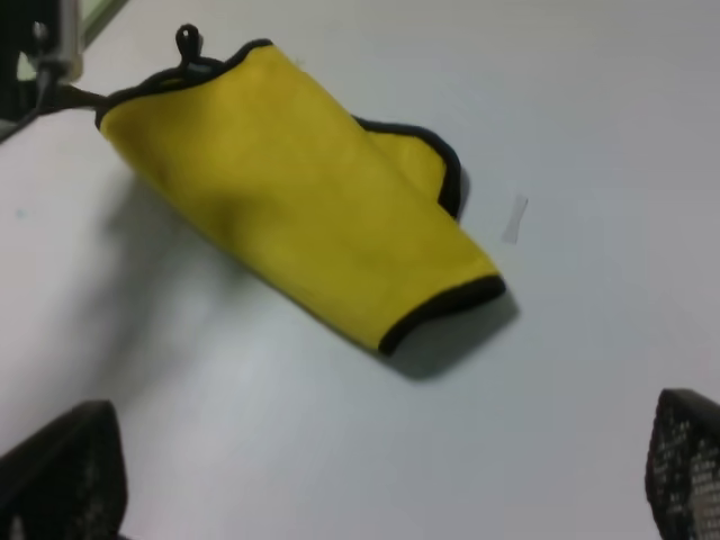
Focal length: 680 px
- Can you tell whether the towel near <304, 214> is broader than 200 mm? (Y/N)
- N
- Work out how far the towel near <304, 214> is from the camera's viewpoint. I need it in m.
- about 0.446 m
